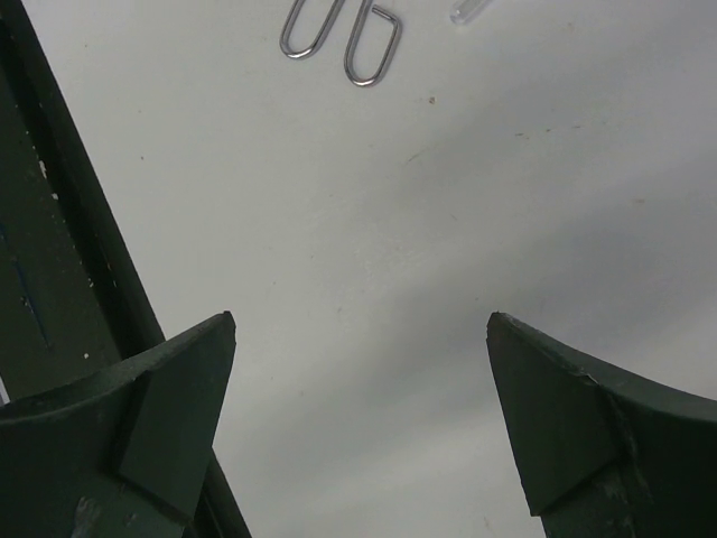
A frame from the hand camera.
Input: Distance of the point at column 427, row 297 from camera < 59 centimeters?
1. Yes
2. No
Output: 1
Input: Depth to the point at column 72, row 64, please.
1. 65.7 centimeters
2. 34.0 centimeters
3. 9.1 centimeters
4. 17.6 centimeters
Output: 2
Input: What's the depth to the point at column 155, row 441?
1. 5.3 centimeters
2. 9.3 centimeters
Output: 2
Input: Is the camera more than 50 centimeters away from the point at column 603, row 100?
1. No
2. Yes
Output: 1
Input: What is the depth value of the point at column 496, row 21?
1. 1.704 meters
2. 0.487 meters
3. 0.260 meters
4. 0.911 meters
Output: 3
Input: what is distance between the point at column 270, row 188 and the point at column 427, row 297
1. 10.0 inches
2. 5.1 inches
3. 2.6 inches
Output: 2
